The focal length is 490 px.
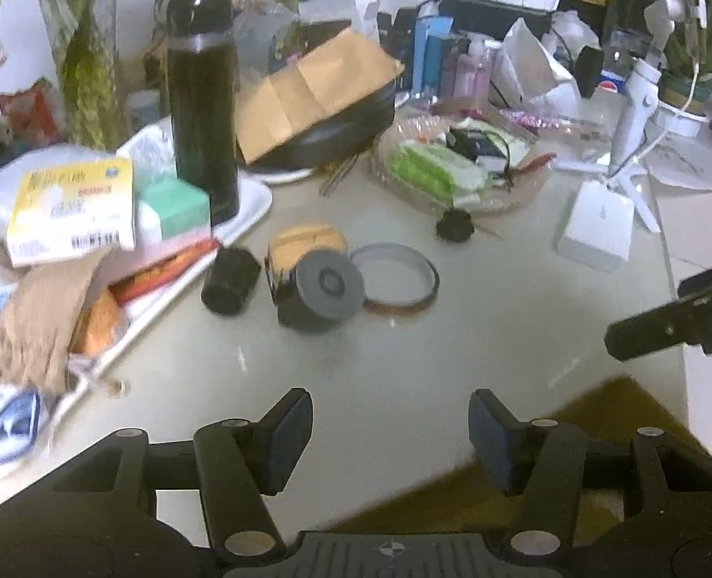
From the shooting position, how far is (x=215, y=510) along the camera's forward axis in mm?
69

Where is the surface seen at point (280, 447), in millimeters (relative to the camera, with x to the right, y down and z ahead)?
(-18, 38, 110)

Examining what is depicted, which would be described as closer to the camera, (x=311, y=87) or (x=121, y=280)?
(x=121, y=280)

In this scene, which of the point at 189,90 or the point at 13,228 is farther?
the point at 189,90

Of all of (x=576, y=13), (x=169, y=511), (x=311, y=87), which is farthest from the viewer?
(x=576, y=13)

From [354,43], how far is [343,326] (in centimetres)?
36.6

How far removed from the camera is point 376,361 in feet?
1.201

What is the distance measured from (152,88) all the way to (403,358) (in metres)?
0.785

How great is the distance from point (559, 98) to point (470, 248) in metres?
0.394

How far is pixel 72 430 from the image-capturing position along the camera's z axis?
0.297 meters

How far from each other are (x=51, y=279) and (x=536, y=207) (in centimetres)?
51.7

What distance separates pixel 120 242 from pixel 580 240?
43.7 centimetres

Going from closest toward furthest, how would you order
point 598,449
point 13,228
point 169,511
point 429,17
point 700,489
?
point 700,489
point 598,449
point 169,511
point 13,228
point 429,17

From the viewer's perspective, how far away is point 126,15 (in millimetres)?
910

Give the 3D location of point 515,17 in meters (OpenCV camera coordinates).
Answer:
(0.283, -0.498, 0.746)

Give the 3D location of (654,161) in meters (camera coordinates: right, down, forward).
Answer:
(0.842, -0.366, 1.147)

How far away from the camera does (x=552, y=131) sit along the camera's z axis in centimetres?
70.5

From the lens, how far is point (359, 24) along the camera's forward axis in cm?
68.9

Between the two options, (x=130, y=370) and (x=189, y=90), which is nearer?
(x=130, y=370)

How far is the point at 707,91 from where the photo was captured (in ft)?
4.133

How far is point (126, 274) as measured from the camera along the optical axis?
39.4 centimetres

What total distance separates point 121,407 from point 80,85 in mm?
330

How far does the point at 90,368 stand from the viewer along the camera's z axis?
314 mm
